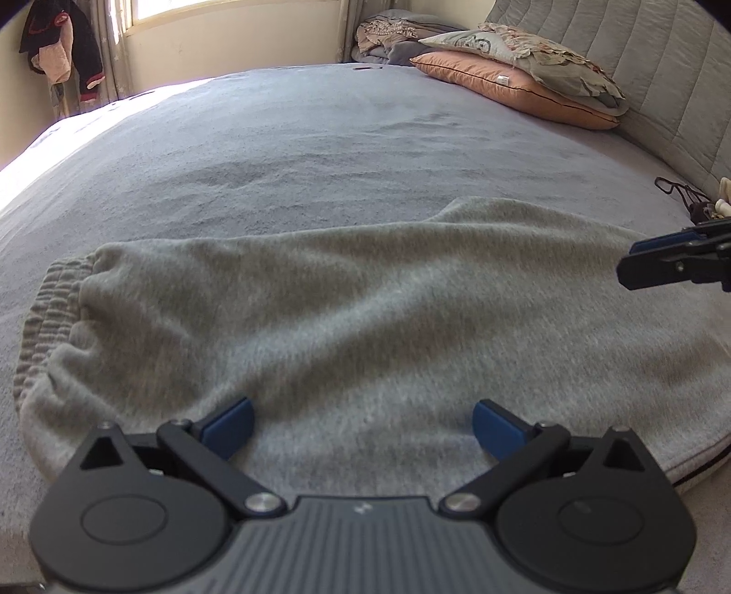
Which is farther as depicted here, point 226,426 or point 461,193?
point 461,193

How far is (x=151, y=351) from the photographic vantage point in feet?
0.47

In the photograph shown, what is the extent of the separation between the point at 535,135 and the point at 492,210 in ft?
1.46

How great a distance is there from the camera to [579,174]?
0.41m

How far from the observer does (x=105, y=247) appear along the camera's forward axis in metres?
0.15

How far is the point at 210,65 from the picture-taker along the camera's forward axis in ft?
5.42

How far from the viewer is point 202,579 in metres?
0.04

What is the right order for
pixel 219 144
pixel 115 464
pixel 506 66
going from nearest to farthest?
pixel 115 464 → pixel 219 144 → pixel 506 66

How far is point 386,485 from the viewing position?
0.381ft

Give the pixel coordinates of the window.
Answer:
(151, 11)

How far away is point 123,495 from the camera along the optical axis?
0.05m

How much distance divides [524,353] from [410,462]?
94mm

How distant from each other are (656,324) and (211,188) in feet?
1.38

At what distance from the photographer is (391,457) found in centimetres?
12.5

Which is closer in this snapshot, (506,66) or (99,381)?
(99,381)

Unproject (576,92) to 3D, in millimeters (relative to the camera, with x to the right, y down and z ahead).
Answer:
(528, -565, 574)

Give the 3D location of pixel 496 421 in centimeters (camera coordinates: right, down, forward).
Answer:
(4.9, 3.7, 11.5)

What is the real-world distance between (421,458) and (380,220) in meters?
0.20
